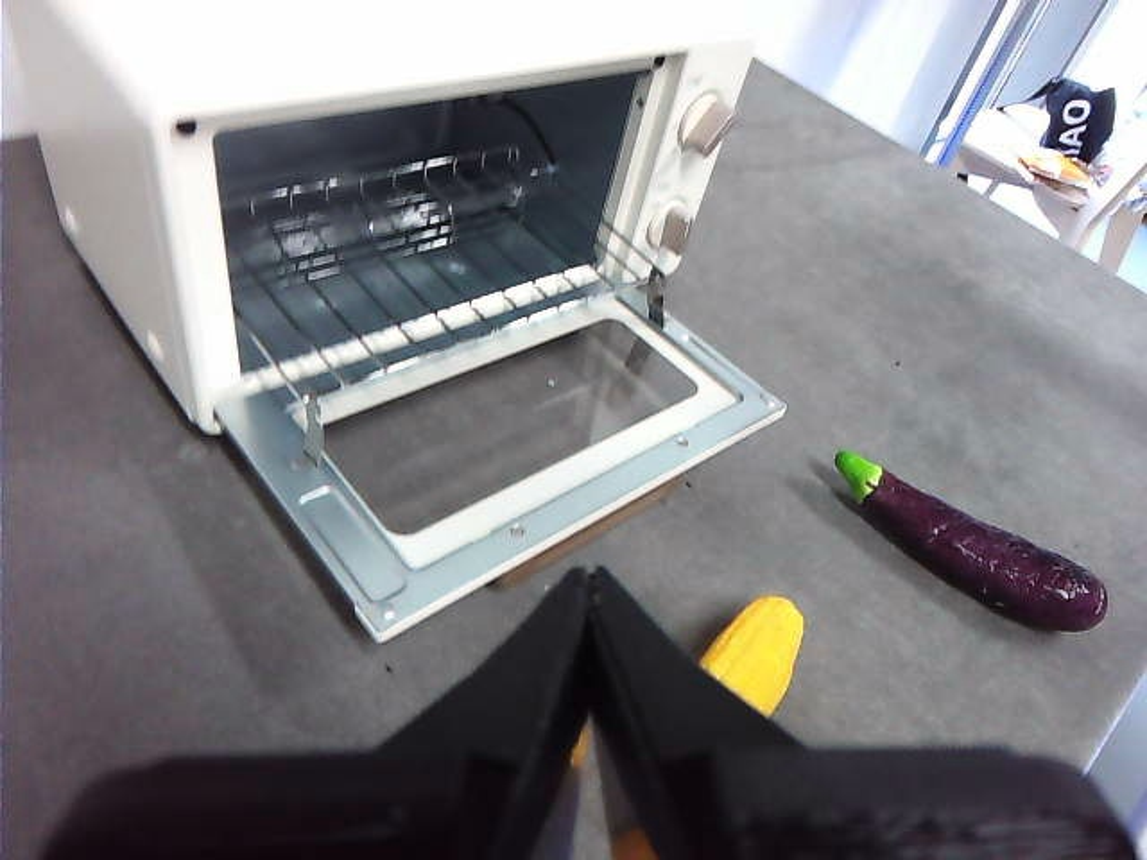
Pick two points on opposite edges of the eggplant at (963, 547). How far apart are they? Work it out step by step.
Physical size: about 4.1 cm
Edge pixels: (947, 580), (977, 519)
Size in the image = sqrt((977 - 947)^2 + (580 - 519)^2) = 68 px
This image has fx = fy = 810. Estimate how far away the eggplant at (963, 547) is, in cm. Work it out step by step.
Depth = focal length * physical size / size in the image = 810 * 4.1 / 68 = 48.8 cm
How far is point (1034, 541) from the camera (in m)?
0.540
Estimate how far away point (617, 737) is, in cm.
9.6
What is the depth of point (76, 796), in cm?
32.4
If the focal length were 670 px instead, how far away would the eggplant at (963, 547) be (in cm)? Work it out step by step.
Depth = focal length * physical size / size in the image = 670 * 4.1 / 68 = 40.4 cm
